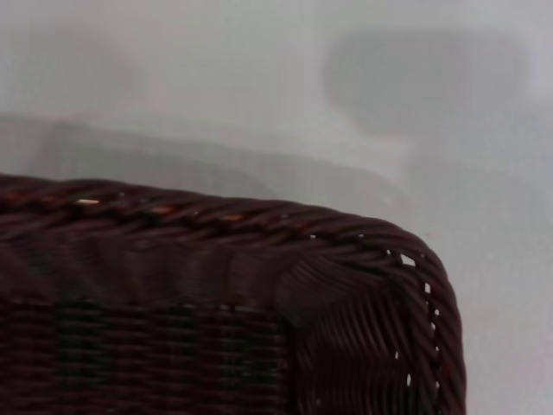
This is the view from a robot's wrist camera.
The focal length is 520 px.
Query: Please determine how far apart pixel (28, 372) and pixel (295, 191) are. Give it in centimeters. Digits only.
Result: 14.3
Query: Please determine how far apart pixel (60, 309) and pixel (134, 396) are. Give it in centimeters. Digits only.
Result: 5.0
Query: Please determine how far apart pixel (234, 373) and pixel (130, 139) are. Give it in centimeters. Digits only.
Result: 12.0
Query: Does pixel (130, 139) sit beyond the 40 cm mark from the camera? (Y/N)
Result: N
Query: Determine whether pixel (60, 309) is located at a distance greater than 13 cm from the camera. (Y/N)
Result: Y
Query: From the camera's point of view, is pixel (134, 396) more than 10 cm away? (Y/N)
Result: Y
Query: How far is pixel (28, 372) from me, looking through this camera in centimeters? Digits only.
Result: 22.8
